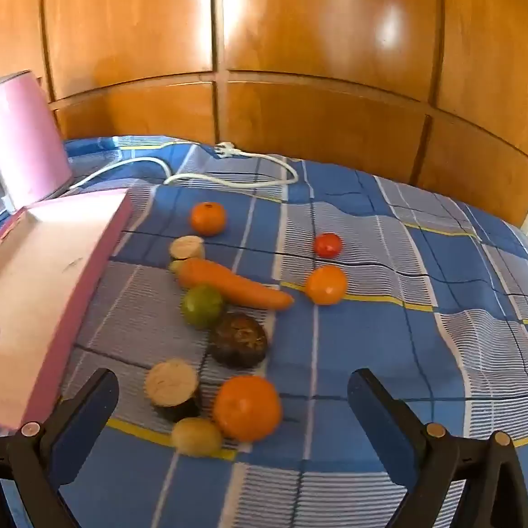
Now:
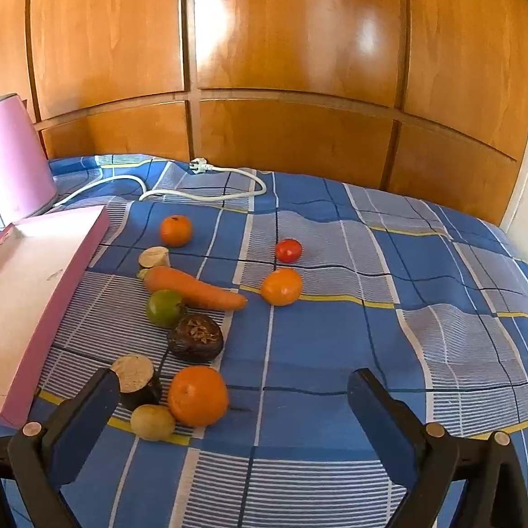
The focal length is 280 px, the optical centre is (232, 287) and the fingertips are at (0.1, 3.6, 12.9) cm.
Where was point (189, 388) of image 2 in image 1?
[240, 403]
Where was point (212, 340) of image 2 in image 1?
[259, 344]
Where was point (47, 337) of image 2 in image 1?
[69, 336]
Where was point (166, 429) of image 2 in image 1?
[212, 444]
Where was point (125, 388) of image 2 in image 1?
[165, 401]
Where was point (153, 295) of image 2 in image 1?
[190, 291]
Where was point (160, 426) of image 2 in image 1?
[206, 442]
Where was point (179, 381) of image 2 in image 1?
[226, 393]
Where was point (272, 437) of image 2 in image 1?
[323, 449]
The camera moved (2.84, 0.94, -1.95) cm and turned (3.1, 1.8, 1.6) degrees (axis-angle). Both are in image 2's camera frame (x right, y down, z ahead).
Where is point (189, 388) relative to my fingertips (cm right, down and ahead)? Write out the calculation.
In image 1: (240, 403)
Lens distortion: too large to triangulate
Depth ≈ 16.1 cm
Right of the camera ≈ -2.7 cm
Down from the camera ≈ 6.2 cm
Offset = (right, down, depth) - fingertips = (-2.7, 6.2, 16.1) - (0.1, 3.6, 12.9) = (-2.8, 2.6, 3.2) cm
Between the fingers? no
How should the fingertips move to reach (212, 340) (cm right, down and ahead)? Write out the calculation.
In image 1: (259, 344)
Lens distortion: small
Without the rotation = (259, 344) rotated by (-3.1, -1.8, -1.6) degrees = (252, 359)
Disparity in x = 252 - 212 = 40 px
Pixels from centre = 252 - 232 = 20 px
Depth = (focal length · move right - pixels from centre · move ahead) / disparity = (280 · 2.84 - 20 · (-1.95)) / 40 = (795.2 - (-39)) / 40 = 834.2 / 40 = 20.9 cm
Right of the camera = (x - centre x) · depth / focal length = (212 - 232) · 20.9 / 280 = -1.5 cm
Down from the camera = (y - centre y) · depth / focal length = (340 - 287) · 20.9 / 280 = 4.0 cm
Offset = (right, down, depth) - fingertips = (-1.5, 4.0, 20.9) - (0.1, 3.6, 12.9) = (-1.6, 0.4, 8.0) cm
Between the fingers? no
